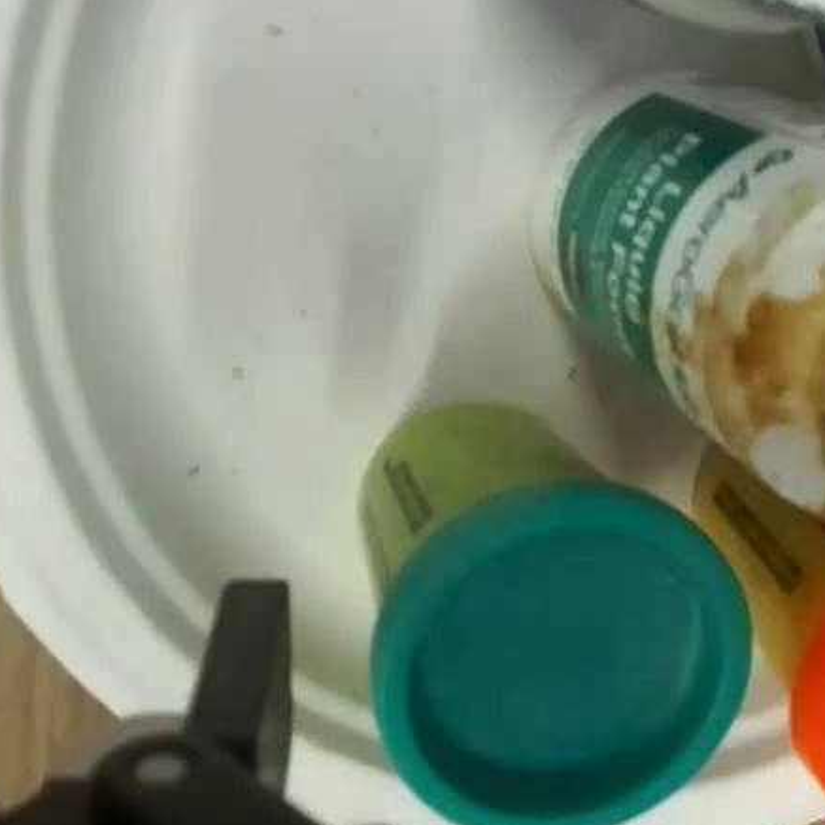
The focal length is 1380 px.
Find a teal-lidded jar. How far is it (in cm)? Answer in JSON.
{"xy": [559, 656], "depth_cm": 18.2}
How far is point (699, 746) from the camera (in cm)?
18.8
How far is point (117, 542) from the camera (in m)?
0.201
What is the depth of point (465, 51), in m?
0.200
